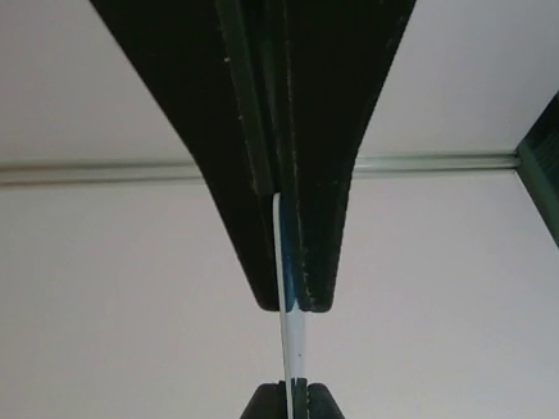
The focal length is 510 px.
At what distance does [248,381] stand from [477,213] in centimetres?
41.7

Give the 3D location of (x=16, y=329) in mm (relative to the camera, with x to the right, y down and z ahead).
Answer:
(-312, 143, 592)

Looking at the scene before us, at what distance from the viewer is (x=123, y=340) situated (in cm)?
59.5

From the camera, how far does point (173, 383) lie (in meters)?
0.569

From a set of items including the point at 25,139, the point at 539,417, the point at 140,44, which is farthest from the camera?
the point at 25,139

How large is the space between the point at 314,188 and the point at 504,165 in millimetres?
811

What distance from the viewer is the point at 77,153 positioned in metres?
0.669

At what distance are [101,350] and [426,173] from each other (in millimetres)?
524

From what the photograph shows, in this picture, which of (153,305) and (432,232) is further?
(432,232)

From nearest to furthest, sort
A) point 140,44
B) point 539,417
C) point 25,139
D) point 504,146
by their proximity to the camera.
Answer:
point 140,44 < point 539,417 < point 25,139 < point 504,146

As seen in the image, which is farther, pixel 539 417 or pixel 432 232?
pixel 432 232

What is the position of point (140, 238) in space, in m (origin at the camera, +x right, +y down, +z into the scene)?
(-0.187, 0.040, 0.680)

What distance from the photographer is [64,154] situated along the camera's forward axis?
26.32 inches

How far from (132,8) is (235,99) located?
0.015 meters

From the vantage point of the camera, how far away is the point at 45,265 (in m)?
0.645

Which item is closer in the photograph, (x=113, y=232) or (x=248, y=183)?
(x=248, y=183)

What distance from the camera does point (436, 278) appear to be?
66.9 centimetres

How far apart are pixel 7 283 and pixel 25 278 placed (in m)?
0.021

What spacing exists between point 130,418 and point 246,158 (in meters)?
0.553

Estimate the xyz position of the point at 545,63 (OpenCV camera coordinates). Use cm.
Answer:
(35.4, -19.4, 66.8)

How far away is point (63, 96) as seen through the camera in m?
0.596

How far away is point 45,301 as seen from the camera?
61.7 centimetres

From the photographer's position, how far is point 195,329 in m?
0.609
